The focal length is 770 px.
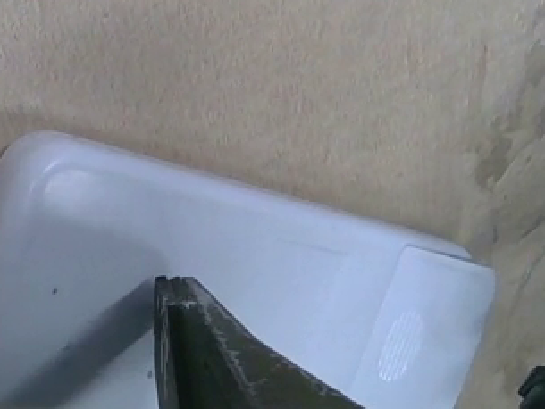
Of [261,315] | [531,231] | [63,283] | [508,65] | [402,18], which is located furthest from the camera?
[531,231]

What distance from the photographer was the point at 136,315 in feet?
0.50

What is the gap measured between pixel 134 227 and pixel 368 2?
85 mm

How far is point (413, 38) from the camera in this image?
20.3 cm

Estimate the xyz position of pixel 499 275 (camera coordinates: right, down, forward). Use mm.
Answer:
(66, 21, 253)

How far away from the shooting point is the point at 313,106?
7.43 inches

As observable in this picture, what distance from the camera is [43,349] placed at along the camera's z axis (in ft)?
0.46

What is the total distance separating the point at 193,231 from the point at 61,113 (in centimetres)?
3.5

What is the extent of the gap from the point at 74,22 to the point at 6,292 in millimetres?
54

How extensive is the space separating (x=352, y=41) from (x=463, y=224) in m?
0.07

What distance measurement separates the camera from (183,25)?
0.526 ft

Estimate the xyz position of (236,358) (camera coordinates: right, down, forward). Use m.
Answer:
(-0.005, 0.020, 0.104)

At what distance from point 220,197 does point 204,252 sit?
0.039ft

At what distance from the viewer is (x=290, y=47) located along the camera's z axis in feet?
0.59

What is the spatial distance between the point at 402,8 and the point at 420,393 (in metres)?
0.10

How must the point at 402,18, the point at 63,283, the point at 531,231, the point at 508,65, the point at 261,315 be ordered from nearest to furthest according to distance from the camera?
the point at 63,283, the point at 261,315, the point at 402,18, the point at 508,65, the point at 531,231

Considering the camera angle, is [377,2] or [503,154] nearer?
[377,2]

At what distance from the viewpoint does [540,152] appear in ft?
0.82

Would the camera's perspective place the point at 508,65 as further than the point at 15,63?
Yes

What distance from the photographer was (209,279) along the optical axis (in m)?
0.16

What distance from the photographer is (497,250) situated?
0.818 ft

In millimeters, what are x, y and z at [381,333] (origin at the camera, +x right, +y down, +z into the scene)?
(25, 31, 196)

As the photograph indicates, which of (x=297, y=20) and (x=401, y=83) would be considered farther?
(x=401, y=83)
